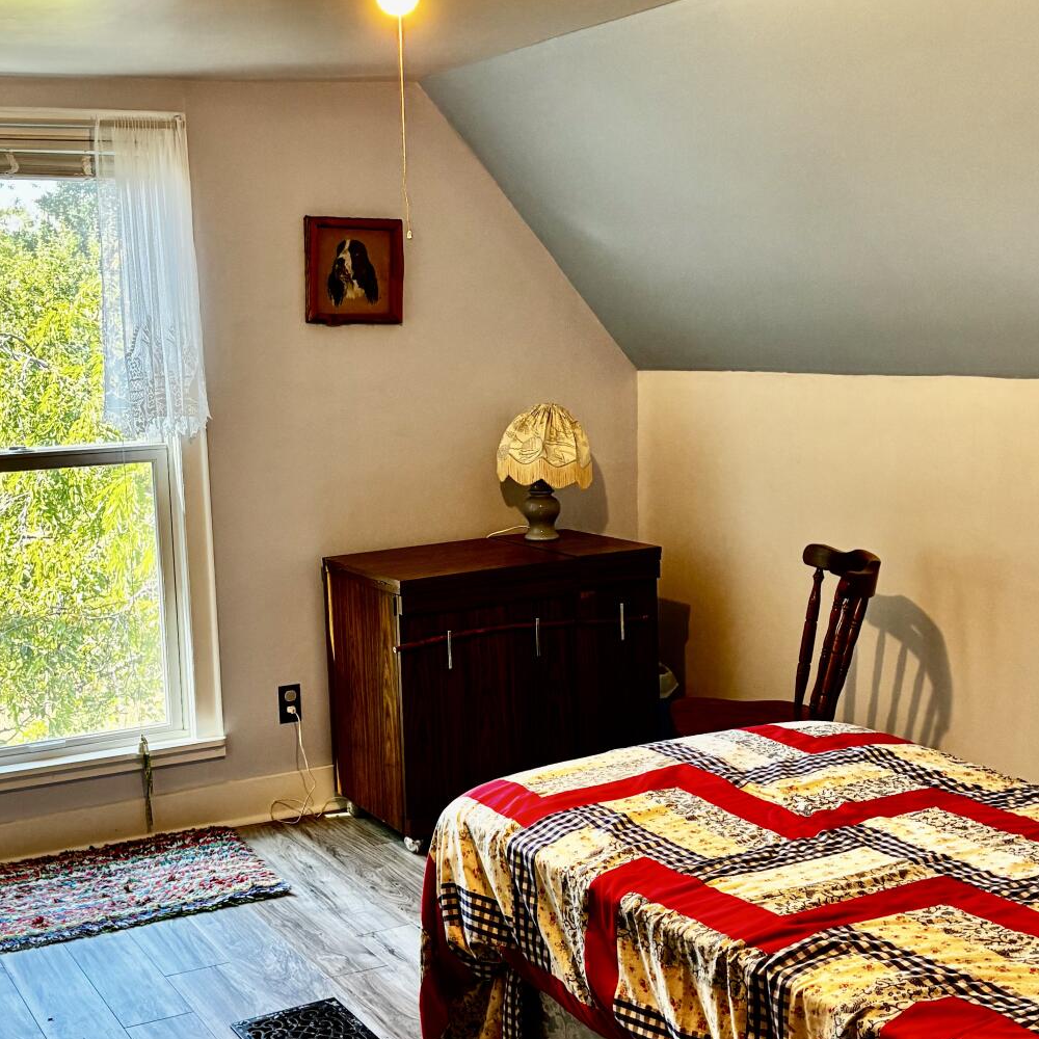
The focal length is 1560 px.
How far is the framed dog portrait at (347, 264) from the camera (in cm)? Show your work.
Edges: (351, 217), (351, 324)
True size ≈ 31.6 cm
Size in the image = 324 - 217 = 107 px
Depth = focal length * true size / size in the image = 1560 * 31.6 / 107 = 460.7 cm
